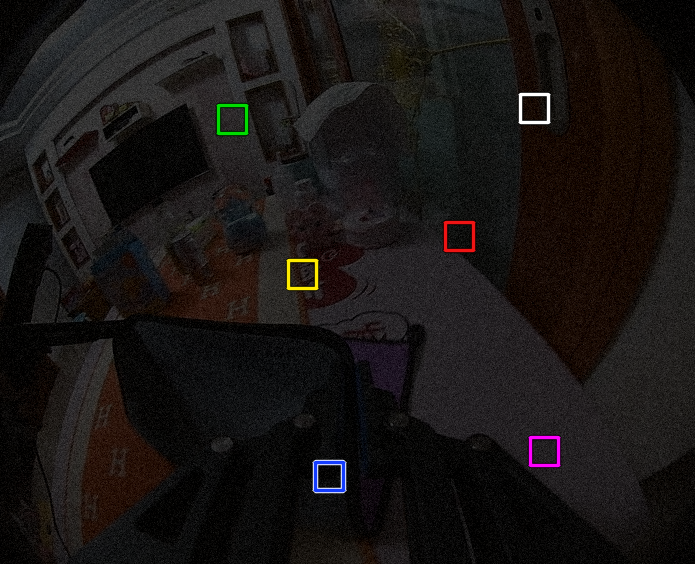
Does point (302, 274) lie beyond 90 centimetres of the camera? no
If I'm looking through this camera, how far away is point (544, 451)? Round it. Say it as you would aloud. sixteen centimetres
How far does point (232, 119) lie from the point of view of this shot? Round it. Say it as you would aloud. one hundred fifty-six centimetres
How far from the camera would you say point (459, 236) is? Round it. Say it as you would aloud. sixty-three centimetres
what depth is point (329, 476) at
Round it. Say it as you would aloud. six centimetres
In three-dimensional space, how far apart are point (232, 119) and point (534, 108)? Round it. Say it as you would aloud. two hundred thirteen centimetres
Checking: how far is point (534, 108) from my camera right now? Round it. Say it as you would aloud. seventeen centimetres
